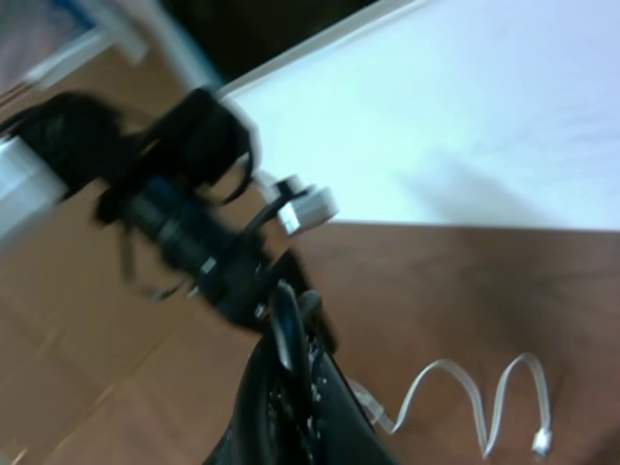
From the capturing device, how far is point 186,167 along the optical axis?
0.325 m

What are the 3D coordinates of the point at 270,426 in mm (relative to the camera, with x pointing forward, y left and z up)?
(65, 6, -30)

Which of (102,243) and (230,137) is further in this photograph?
(102,243)

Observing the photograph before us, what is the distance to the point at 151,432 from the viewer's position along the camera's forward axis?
2.364 ft

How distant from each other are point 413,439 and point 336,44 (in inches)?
21.76

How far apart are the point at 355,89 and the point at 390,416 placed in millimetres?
484

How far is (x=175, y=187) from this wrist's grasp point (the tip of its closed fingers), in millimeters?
254

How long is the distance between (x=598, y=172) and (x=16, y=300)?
0.989 metres

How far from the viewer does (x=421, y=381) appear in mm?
528

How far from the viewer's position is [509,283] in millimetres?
579

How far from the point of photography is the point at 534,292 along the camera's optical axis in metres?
0.547

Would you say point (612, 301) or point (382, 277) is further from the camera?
point (382, 277)

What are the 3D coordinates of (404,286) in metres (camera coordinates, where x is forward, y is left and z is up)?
(0.681, -0.150, -0.085)

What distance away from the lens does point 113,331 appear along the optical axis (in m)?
0.902

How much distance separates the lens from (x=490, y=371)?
49.2 cm

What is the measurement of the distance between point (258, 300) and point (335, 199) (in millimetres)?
671

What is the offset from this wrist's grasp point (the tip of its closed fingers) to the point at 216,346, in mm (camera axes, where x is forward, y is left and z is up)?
(732, 181, -194)

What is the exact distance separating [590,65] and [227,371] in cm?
67.5

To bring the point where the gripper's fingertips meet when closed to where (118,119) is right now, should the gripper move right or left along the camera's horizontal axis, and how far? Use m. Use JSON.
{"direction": "left", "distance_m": 0.127}

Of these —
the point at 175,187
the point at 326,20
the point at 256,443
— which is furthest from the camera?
the point at 326,20

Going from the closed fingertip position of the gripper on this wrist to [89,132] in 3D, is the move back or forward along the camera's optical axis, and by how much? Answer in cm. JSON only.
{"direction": "forward", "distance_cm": 17.7}

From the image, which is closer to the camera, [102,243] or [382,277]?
[382,277]

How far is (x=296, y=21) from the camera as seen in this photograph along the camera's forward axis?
0.735m

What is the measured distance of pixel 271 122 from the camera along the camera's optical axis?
2.925ft

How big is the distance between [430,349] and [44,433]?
80.2 cm

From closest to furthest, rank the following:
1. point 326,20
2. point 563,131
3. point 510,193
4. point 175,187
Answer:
1. point 175,187
2. point 563,131
3. point 510,193
4. point 326,20

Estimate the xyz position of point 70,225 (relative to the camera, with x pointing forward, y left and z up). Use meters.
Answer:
(0.841, 0.501, 0.015)
